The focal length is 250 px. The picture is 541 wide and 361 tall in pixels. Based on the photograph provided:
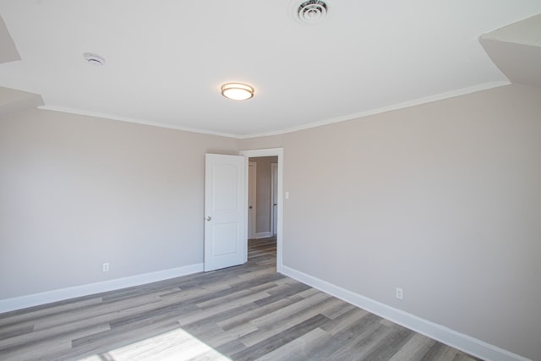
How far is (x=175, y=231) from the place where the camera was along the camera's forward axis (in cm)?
420

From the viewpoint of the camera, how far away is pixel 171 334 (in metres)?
2.57

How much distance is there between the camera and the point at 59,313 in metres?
2.94

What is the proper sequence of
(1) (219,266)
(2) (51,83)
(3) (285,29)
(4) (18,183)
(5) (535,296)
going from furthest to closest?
(1) (219,266) > (4) (18,183) > (2) (51,83) > (5) (535,296) > (3) (285,29)

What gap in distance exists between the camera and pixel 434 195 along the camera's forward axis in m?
2.58

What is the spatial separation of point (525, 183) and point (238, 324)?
9.80 ft

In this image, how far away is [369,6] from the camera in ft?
4.29

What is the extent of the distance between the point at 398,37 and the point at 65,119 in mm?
3846

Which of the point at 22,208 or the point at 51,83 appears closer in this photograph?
the point at 51,83

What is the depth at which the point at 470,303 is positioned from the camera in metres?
2.33

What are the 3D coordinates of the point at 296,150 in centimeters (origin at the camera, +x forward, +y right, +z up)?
(415, 42, 49)

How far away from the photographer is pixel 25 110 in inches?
118

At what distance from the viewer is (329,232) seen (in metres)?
3.61

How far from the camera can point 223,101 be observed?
2.88 m

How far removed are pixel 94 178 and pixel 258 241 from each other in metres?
4.21

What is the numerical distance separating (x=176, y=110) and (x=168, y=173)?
4.14 feet

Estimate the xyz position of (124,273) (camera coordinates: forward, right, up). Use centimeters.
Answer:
(370, -214, -137)

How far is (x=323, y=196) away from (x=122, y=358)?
2883 mm

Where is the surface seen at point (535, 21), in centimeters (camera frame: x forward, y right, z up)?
(138, 145, 87)

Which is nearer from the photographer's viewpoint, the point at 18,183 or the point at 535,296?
the point at 535,296

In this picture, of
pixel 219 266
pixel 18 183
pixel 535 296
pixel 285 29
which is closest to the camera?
pixel 285 29

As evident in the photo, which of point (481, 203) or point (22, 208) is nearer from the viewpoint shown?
point (481, 203)

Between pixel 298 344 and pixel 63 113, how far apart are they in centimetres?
391
